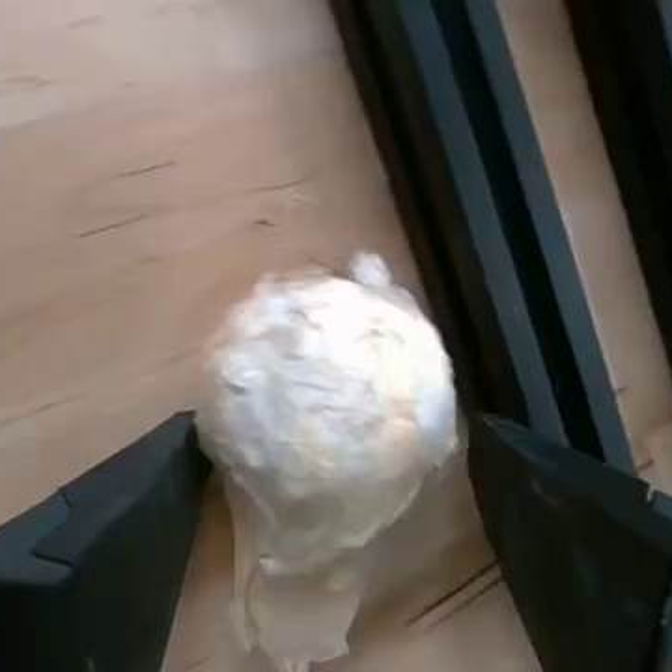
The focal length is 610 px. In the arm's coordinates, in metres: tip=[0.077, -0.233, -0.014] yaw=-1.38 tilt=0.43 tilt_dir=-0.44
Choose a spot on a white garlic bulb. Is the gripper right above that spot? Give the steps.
White garlic bulb: at (327, 415)
Spot straight below the gripper: (348, 441)
Gap right in the picture ≈ -0.010 m
Gap up in the picture ≈ 0.007 m
Picture right, in the arm's axes = (cos(yaw), sin(yaw)) = (cos(-1.38), sin(-1.38)) = (0.190, -0.982)
Picture up, in the arm's axes = (-sin(yaw), cos(yaw)) = (0.982, 0.190)
Move = gap right × picture right + gap up × picture up = -0.010 × (0.190, -0.982) + 0.007 × (0.982, 0.190) = (0.005, 0.011) m
Target = tip + move = (0.077, -0.233) + (0.005, 0.011) = (0.082, -0.222) m
Distance to move = √(0.005² + 0.011²) = 0.012 m
Lined up (within 0.02 m)? 0.012 < 0.02, so yes
